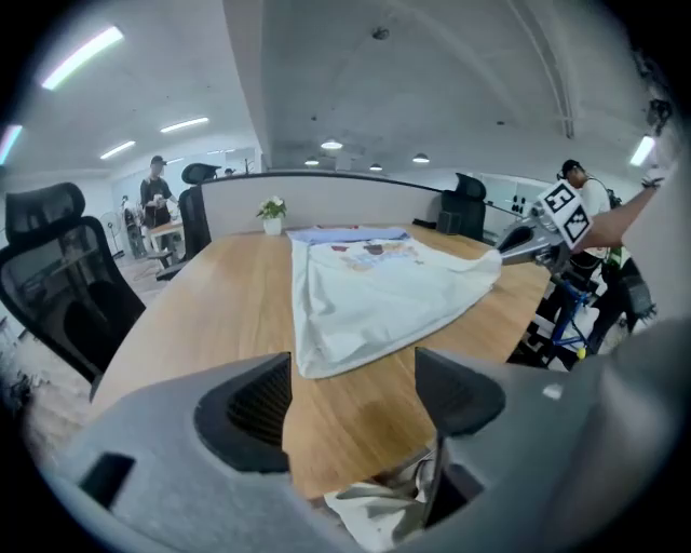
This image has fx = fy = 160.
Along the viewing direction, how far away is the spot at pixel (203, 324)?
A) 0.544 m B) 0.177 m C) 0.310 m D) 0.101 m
B
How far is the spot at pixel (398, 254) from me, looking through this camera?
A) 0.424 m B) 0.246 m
A
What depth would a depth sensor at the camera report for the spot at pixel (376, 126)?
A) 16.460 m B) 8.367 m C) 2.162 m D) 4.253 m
D
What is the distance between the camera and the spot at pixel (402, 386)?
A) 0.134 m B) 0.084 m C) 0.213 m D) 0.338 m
A
